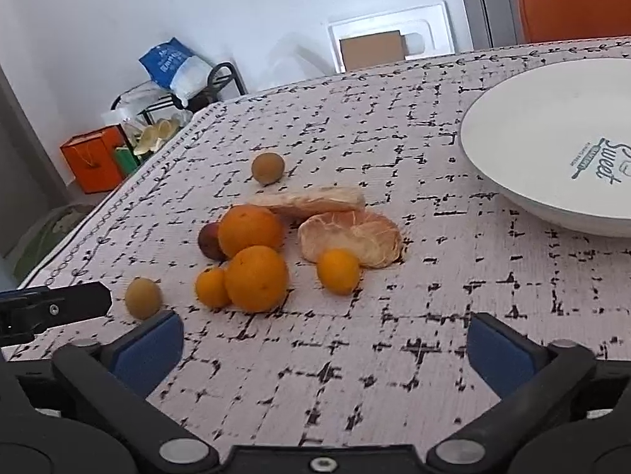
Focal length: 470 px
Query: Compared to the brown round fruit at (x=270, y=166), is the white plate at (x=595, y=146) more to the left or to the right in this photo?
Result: Right.
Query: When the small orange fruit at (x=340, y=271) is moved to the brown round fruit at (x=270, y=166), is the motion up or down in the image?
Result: Up.
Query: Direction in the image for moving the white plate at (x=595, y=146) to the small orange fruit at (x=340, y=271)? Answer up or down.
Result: Down.
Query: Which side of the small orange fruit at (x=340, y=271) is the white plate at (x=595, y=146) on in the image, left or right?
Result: Right.
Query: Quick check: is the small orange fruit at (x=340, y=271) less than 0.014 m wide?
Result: No.
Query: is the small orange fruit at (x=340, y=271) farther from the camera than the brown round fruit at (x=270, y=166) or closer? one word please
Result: Closer.
